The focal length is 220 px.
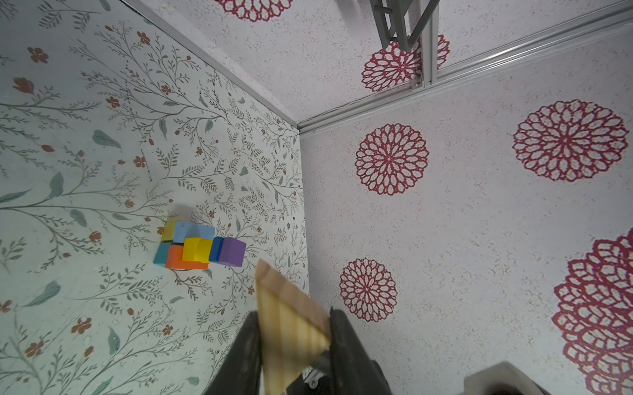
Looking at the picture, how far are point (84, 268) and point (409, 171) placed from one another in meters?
0.70

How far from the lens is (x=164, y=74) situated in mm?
362

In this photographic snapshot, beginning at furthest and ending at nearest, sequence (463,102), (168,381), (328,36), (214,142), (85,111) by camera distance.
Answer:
(463,102)
(328,36)
(214,142)
(168,381)
(85,111)

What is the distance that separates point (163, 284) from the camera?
0.32m

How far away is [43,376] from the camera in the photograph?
0.670 feet

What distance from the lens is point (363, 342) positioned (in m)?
0.67

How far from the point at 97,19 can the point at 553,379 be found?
995 millimetres

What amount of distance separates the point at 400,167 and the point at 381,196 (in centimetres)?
9.6

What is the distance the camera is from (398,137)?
2.249 feet

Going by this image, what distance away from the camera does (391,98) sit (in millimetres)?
682

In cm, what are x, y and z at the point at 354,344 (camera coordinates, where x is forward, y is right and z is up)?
(7.3, 1.2, -4.4)

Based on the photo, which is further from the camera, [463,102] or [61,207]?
[463,102]

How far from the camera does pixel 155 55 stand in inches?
13.88

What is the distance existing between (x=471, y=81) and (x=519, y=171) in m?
0.24

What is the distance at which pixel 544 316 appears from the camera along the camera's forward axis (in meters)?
0.51

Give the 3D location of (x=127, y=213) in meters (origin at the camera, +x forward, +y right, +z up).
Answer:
(0.288, -0.263, -0.021)

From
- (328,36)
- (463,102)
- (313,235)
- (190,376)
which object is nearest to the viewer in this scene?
(190,376)

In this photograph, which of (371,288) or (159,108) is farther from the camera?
(371,288)

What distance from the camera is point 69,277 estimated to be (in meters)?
0.23

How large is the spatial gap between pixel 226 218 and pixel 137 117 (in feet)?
0.71

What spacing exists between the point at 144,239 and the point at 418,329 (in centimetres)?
65.7

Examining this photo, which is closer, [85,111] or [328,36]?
[85,111]

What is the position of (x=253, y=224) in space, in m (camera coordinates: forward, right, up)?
(0.511, -0.151, -0.059)
